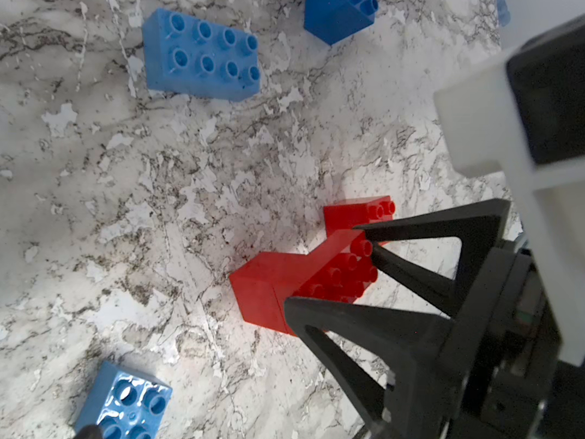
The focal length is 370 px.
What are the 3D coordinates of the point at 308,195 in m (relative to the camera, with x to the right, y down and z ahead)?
(0.009, -0.016, 0.279)

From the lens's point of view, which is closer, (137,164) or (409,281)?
(137,164)

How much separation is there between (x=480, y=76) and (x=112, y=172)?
0.153 meters

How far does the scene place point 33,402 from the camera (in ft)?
0.466

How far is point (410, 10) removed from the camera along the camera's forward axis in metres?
0.398

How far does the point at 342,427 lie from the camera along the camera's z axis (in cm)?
29.3

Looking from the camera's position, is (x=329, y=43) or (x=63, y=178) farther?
(x=329, y=43)

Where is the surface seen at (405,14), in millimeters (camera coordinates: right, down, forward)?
(107, -188, 391)

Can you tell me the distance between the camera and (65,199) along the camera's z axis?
6.09 inches

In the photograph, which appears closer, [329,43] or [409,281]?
[409,281]

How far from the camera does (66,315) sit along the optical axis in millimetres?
153

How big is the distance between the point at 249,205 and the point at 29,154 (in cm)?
12.9

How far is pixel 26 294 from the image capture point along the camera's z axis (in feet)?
0.465

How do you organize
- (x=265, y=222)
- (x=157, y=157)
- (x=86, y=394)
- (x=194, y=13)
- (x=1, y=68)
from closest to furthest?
(x=1, y=68) < (x=86, y=394) < (x=157, y=157) < (x=194, y=13) < (x=265, y=222)

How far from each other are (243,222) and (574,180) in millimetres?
165

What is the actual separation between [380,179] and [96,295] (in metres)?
0.262

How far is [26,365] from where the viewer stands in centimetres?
14.1

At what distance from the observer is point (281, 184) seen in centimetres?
25.9

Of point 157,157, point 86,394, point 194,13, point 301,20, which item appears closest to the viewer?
point 86,394

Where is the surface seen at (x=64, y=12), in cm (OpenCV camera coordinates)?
(-10.6, -9.0, 15.6)

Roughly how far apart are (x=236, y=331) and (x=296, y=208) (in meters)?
0.093

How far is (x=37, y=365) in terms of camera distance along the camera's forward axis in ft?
0.470

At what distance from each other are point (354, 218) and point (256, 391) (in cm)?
12.5
